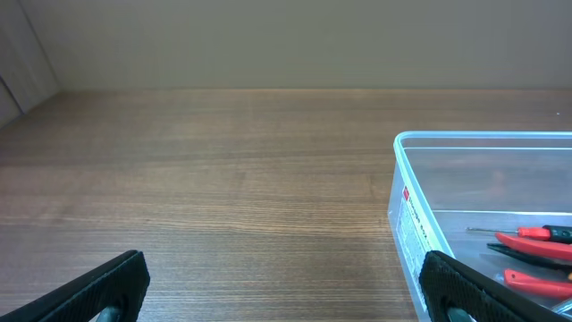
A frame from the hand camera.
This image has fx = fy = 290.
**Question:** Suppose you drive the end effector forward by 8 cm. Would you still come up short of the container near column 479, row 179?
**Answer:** Yep.

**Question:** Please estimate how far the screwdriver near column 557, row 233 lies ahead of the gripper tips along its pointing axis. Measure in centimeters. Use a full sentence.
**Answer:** Looking down the gripper's axis, the fingertips are behind the screwdriver near column 557, row 233 by 14.9 cm.

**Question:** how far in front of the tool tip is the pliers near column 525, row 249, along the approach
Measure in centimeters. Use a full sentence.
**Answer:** Depth-wise, along the approach, the pliers near column 525, row 249 lies in front of the fingers by 13.2 cm.

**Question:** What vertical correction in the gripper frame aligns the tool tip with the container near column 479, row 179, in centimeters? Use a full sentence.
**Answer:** For the arm to point straight at the container near column 479, row 179, its up/down shift in gripper coordinates is 7.4 cm down.

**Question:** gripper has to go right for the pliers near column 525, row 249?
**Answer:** Yep.

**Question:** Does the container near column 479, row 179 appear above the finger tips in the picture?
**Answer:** Yep.

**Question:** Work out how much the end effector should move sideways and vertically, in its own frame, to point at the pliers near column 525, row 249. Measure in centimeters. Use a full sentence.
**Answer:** In gripper coordinates, pointing the fingers straight at the pliers near column 525, row 249 calls for a shift of 22.1 cm right and 11.7 cm down.

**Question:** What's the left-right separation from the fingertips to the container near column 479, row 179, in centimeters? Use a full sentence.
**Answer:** For the fingers to line up with the container near column 479, row 179, the hand should shift 19.8 cm right.

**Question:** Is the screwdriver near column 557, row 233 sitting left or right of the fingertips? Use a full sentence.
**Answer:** Aligning the TCP with the screwdriver near column 557, row 233 requires a shift to the right.

